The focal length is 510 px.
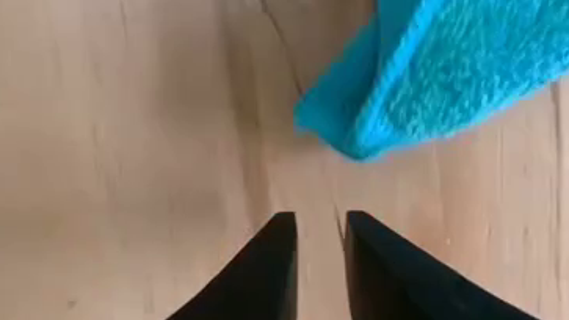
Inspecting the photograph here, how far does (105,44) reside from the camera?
115mm

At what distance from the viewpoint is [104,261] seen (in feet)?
0.41

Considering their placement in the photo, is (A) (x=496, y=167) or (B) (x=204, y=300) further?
(A) (x=496, y=167)

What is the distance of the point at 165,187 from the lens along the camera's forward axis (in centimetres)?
12.3

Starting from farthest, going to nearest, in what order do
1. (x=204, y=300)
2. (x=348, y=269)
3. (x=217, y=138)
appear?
(x=217, y=138), (x=348, y=269), (x=204, y=300)

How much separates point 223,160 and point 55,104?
0.04 metres

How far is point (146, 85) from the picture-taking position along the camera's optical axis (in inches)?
4.64

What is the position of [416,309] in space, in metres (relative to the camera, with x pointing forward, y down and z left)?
(0.066, 0.019, -0.017)

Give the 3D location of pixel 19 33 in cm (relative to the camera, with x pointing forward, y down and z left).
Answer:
(11.3, -2.9, 6.0)

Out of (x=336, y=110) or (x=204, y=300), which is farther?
(x=336, y=110)

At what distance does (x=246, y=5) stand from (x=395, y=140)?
46 millimetres

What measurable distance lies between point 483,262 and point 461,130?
0.119 feet

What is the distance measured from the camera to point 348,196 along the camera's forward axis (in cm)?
12.8

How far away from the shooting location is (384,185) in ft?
0.42

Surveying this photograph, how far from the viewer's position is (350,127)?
11.5 cm

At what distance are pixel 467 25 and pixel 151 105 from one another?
0.241ft

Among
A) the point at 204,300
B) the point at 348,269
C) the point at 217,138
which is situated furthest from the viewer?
the point at 217,138

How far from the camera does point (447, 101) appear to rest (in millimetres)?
113

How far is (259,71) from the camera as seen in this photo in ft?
0.40

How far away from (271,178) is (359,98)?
29mm

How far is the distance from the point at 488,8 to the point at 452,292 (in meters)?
0.07

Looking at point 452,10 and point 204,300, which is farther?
point 452,10

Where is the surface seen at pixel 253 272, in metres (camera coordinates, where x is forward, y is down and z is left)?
(0.075, 0.016, 0.005)
